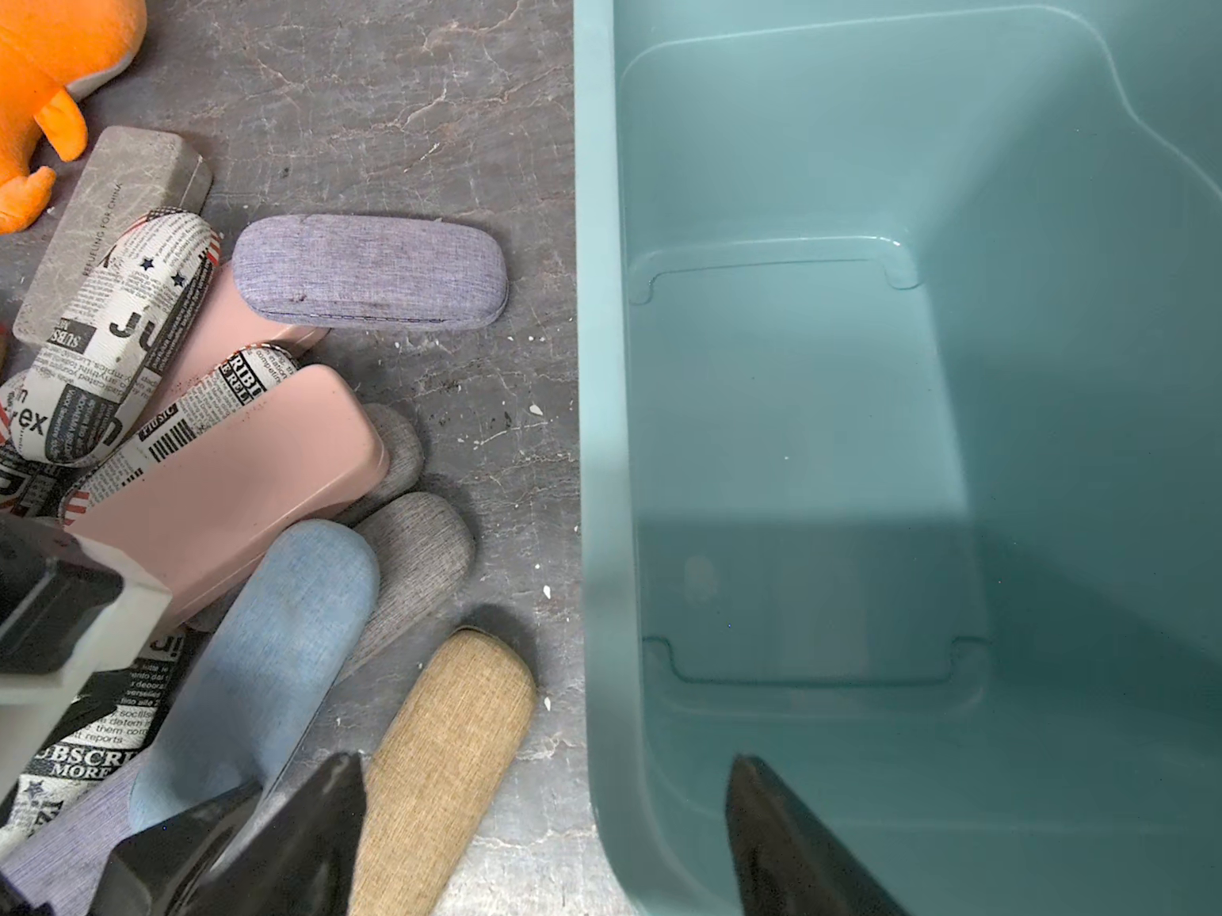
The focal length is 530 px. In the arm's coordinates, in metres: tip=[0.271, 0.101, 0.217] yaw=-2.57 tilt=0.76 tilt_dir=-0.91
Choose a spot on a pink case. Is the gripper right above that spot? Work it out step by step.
Pink case: pixel (292, 457)
Spot straight below the gripper: (587, 689)
Gap right in the image ≈ -0.149 m
Gap up in the image ≈ 0.107 m
Image right, in the arm's axes = (cos(yaw), sin(yaw)) = (cos(-2.57), sin(-2.57)) = (-0.841, -0.541)
Image up, in the arm's axes = (-sin(yaw), cos(yaw)) = (0.541, -0.841)
Move = gap right · image right + gap up · image up = -0.149 · (-0.841, -0.541) + 0.107 · (0.541, -0.841) = (0.183, -0.009) m
Target = tip + move = (0.271, 0.101) + (0.183, -0.009) = (0.454, 0.092) m
Distance to move = √(0.183² + (-0.009)²) = 0.183 m
Lined up (within 0.02 m)? 0.183 ≥ 0.02, so no
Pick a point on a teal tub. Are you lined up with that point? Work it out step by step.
Teal tub: pixel (963, 246)
Spot straight below the gripper: (587, 689)
Gap right in the image ≈ 0.199 m
Gap up in the image ≈ 0.207 m
Image right, in the arm's axes = (cos(yaw), sin(yaw)) = (cos(-2.57), sin(-2.57)) = (-0.841, -0.541)
Image up, in the arm's axes = (-sin(yaw), cos(yaw)) = (0.541, -0.841)
Move = gap right · image right + gap up · image up = 0.199 · (-0.841, -0.541) + 0.207 · (0.541, -0.841) = (-0.055, -0.282) m
Target = tip + move = (0.271, 0.101) + (-0.055, -0.282) = (0.216, -0.181) m
Distance to move = √((-0.055)² + (-0.282)²) = 0.287 m
Lined up (within 0.02 m)? 0.287 ≥ 0.02, so no
